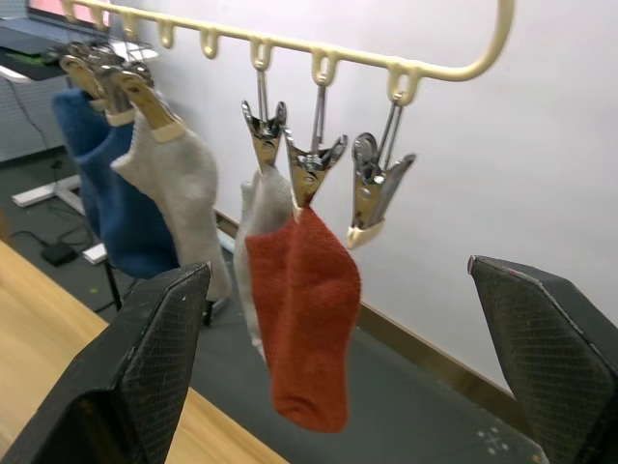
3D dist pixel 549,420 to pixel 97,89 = 11.6 inches
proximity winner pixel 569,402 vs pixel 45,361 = pixel 569,402
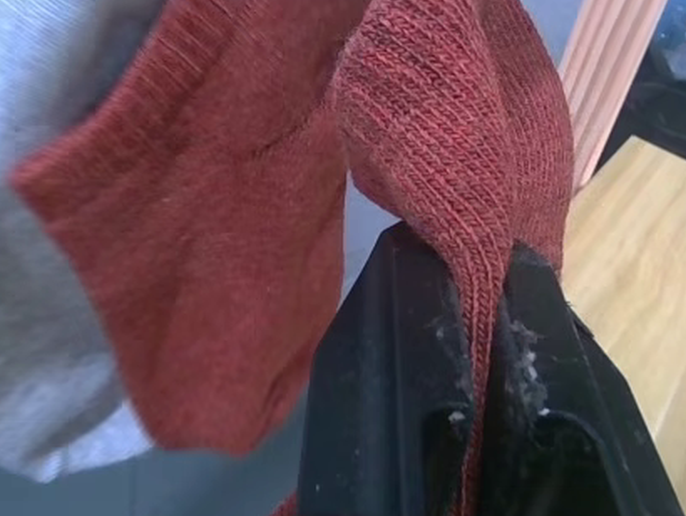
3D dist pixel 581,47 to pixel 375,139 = 15.2 inches
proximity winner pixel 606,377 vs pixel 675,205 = pixel 606,377
